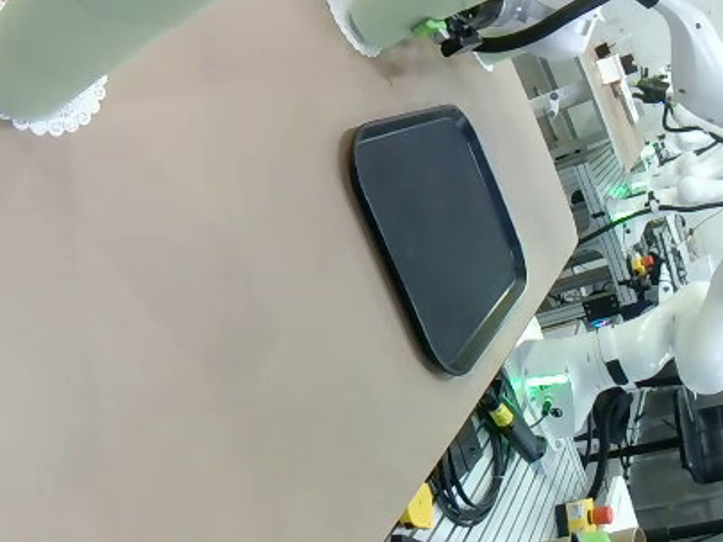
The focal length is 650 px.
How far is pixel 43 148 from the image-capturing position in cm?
33.0

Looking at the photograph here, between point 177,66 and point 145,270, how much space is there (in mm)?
161

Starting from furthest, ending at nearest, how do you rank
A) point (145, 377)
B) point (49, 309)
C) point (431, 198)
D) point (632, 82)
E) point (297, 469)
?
point (632, 82) > point (431, 198) > point (297, 469) > point (145, 377) > point (49, 309)

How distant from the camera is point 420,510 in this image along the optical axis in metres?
0.738

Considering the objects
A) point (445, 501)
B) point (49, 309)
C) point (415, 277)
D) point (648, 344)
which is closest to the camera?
point (49, 309)

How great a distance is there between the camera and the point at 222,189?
44.3 cm

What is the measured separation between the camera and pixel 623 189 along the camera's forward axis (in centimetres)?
272.8

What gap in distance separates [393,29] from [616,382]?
2.530 ft

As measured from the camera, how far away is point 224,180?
1.462 feet

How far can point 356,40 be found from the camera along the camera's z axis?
0.672 meters

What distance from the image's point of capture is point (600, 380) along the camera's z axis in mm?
1100

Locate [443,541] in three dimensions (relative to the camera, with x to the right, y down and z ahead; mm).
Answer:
(106, 355, 798)

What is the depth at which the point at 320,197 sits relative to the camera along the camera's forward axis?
538 mm

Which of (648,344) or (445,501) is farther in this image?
(648,344)

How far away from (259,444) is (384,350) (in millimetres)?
175

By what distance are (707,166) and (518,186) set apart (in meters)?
2.514

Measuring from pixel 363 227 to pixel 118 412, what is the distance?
305 millimetres

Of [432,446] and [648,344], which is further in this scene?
[648,344]

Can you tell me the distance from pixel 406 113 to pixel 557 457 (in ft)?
2.625

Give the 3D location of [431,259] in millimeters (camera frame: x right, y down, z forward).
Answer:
(71, -12, 663)

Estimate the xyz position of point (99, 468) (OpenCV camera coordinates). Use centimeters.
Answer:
(-13.7, 9.8, 30.5)

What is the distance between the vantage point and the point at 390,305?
1.889 ft

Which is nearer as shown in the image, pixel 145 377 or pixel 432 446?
pixel 145 377
